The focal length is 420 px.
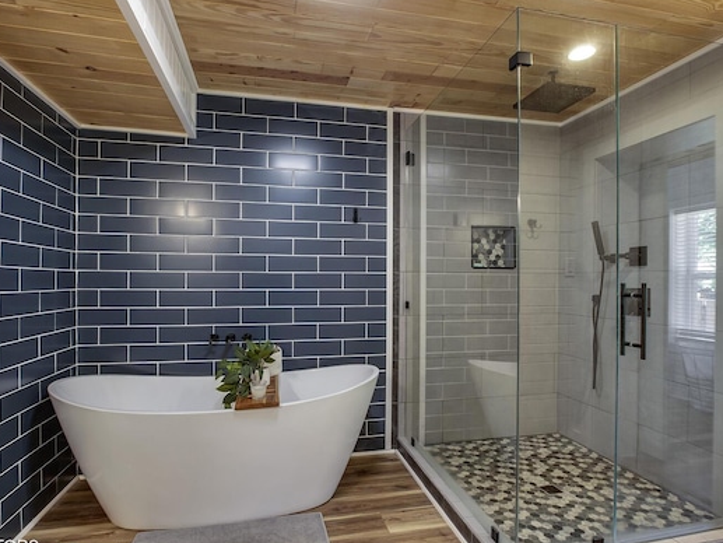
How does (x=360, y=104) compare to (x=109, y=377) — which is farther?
(x=360, y=104)

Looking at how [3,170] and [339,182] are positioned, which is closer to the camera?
[3,170]

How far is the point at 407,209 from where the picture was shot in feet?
10.1

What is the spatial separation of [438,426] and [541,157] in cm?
183

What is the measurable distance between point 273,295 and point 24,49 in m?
1.77

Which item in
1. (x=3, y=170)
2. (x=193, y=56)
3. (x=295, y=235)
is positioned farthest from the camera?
(x=295, y=235)

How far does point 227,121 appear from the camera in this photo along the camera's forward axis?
9.24 feet

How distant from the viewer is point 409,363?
3067mm

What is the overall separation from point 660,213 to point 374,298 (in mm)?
1789

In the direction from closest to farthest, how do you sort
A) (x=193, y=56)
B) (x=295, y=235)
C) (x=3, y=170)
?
1. (x=3, y=170)
2. (x=193, y=56)
3. (x=295, y=235)

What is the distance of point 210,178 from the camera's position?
2793 mm

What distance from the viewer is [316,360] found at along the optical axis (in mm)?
2948

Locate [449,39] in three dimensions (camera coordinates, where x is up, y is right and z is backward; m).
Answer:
(1.21, 0.46, -2.23)

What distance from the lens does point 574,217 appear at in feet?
8.59

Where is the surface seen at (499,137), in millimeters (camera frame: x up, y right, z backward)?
(767, 796, -2443)

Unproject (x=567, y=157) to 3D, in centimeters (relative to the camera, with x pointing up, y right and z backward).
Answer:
(71, 128, -265)

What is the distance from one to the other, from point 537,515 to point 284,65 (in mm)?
2786

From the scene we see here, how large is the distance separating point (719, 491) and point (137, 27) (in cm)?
339

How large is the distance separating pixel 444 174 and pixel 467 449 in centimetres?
177

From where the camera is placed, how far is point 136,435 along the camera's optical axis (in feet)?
6.45

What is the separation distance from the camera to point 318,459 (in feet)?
7.39

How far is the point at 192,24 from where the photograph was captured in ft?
6.69
